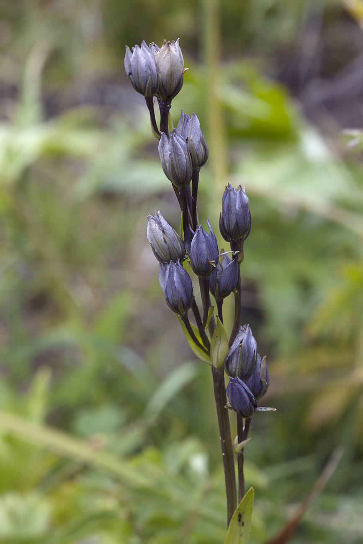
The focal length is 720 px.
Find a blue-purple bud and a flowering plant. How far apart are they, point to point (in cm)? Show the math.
Blue-purple bud: pixel (169, 70), depth: about 22.2 cm
Flowering plant: pixel (204, 264), depth: about 22.1 cm
Gap in the image plane: about 6.1 cm
Depth gap = 22.2 - 22.1 = 0.1 cm
Total distance = sqrt(gap in the image plane^2 + depth gap^2) = sqrt(6.1^2 + 0.1^2) = 6.1 cm
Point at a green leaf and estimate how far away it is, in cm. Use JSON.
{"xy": [219, 345], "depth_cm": 22.3}
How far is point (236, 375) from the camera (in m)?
0.224
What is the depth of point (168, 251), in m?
0.223
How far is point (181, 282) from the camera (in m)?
0.223
